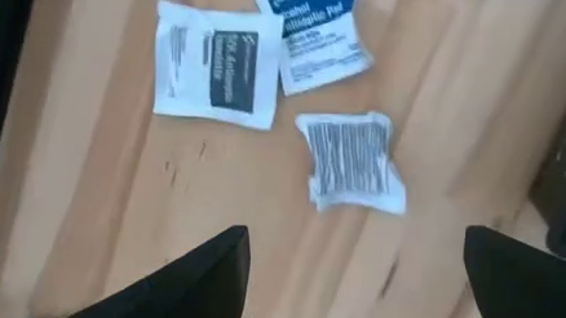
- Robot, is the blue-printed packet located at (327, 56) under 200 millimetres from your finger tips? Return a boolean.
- true
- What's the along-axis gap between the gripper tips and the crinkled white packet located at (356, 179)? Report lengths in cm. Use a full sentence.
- Moving straight along its axis, the tool tip reaches the level of the crinkled white packet located at (356, 179) after 9 centimetres.
